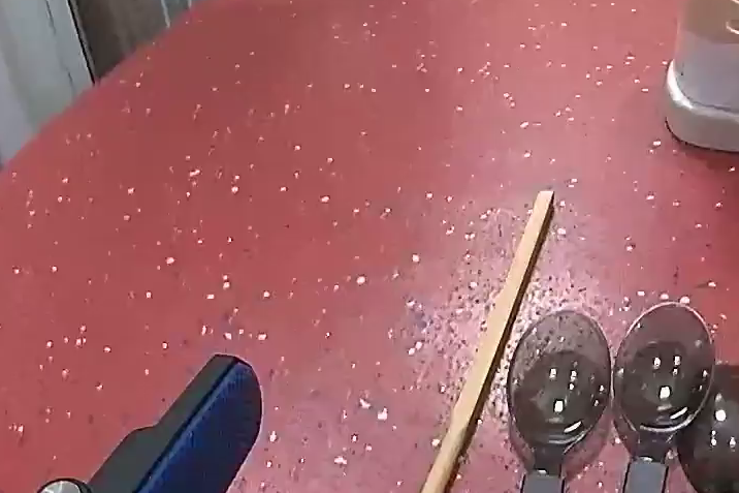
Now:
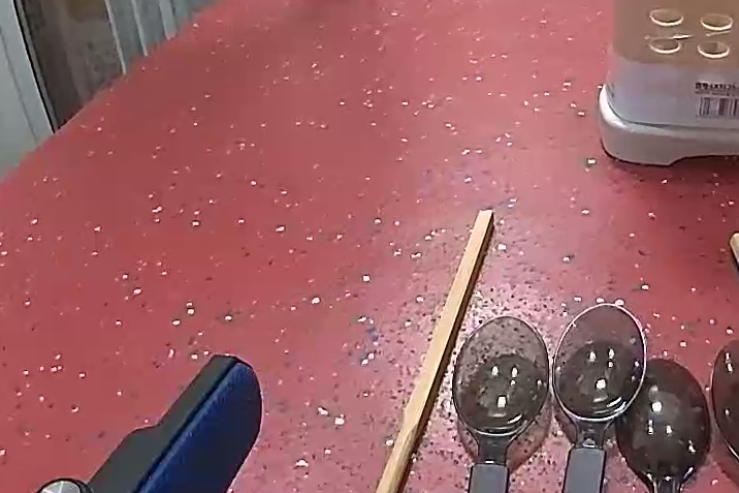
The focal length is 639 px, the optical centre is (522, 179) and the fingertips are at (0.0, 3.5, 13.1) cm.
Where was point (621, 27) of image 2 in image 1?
[696, 4]
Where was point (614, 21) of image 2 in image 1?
out of view
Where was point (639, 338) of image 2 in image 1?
[705, 340]
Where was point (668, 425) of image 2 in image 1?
[732, 437]
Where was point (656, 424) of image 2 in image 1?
[720, 436]
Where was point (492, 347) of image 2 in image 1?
[549, 342]
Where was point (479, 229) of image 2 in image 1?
[538, 211]
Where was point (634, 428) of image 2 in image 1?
[696, 439]
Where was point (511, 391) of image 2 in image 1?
[569, 394]
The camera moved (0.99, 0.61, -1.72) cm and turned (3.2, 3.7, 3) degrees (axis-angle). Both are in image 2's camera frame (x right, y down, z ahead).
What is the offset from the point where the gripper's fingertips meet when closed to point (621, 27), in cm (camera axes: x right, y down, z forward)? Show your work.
Match in image 1: (696, 4)
Lens distortion: too large to triangulate
Depth by eye ≈ 30.7 cm
Right of the camera ≈ 4.9 cm
Down from the camera ≈ -7.5 cm
From the fingertips = (right, down, depth) - fingertips = (4.9, -7.5, 30.7) - (0.0, 3.5, 13.1) = (4.9, -11.0, 17.6) cm
Is that point where the fingertips would close? no
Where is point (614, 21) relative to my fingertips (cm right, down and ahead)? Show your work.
Match in image 1: out of view, so can't triangulate
Depth by eye ≈ 31.1 cm
Right of the camera ≈ 4.6 cm
Down from the camera ≈ -7.9 cm
From the fingertips = (right, down, depth) - fingertips = (4.6, -7.9, 31.1) - (0.0, 3.5, 13.1) = (4.6, -11.4, 18.0) cm
Is that point where the fingertips would close? no
